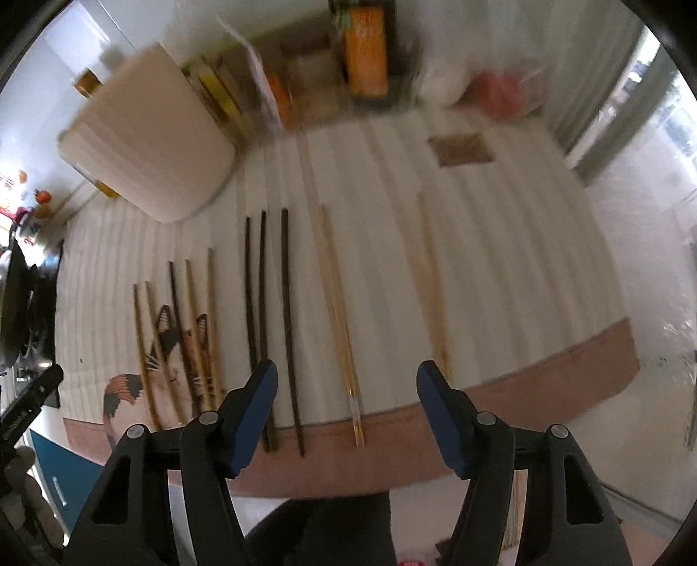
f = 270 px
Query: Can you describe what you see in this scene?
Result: A table with a pale striped covering and a brownish-pink border holds several thin sticks, some dark and some light wood-coloured. A large off-white container and assorted items stand along the back edge. Black gripper fingers reach in from the bottom of the view.
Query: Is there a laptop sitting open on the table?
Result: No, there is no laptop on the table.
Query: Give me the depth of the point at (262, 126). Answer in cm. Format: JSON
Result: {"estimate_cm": 28.1}
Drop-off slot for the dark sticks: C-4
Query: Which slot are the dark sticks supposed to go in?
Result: Slot C-4
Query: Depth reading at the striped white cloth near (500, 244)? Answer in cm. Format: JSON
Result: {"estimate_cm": 24.0}
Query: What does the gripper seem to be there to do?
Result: It seems to be there to pick up or sort the thin sticks laid out on the table.
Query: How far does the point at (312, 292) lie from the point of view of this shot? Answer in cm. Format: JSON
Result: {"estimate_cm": 24.9}
